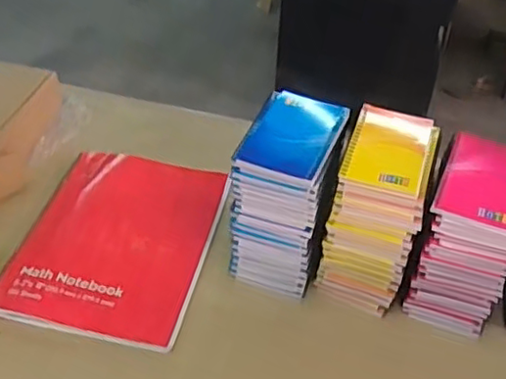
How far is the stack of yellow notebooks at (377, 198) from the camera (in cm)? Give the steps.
Edges: (401, 112), (353, 306)
Actual size ≈ 23.8 cm
Size in the image = √((401 - 353)² + (306 - 112)²) = 200 px
Focal length ≈ 640 px
Depth = focal length × actual size / size in the image = 640 × 23.8 / 200 = 76.2 cm
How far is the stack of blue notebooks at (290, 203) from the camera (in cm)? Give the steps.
Edges: (301, 94), (254, 284)
Actual size ≈ 23.3 cm
Size in the image = √((301 - 254)² + (284 - 94)²) = 196 px
Depth = focal length × actual size / size in the image = 640 × 23.3 / 196 = 76.1 cm
